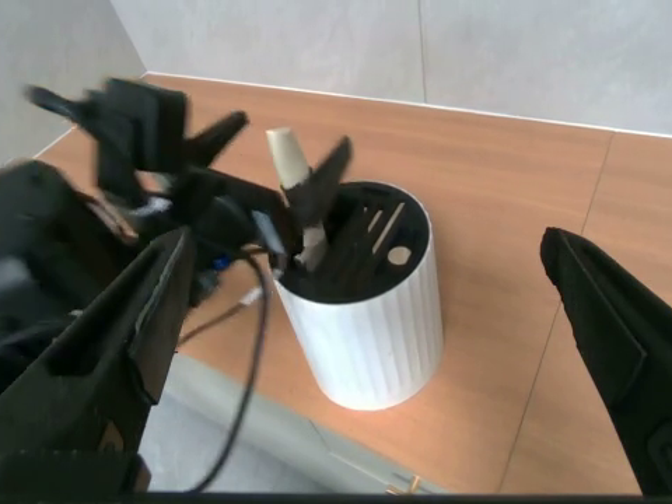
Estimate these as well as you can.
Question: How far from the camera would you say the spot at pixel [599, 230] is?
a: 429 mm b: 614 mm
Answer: b

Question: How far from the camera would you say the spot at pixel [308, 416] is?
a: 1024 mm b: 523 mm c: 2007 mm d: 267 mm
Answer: b

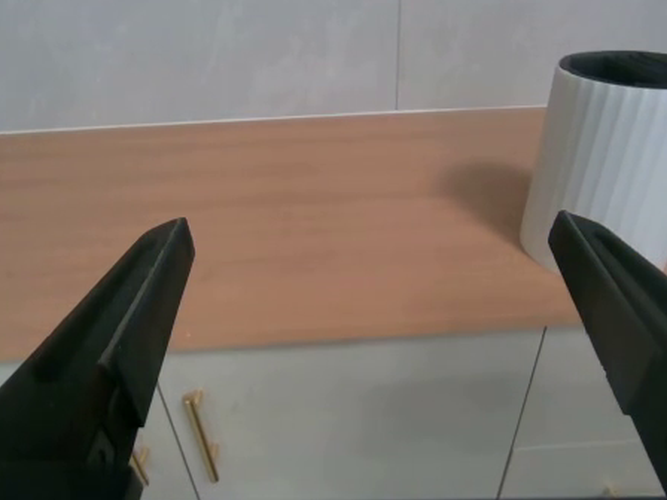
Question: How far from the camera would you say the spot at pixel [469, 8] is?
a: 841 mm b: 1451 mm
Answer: a

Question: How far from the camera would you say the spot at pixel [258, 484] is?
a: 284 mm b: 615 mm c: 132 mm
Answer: b

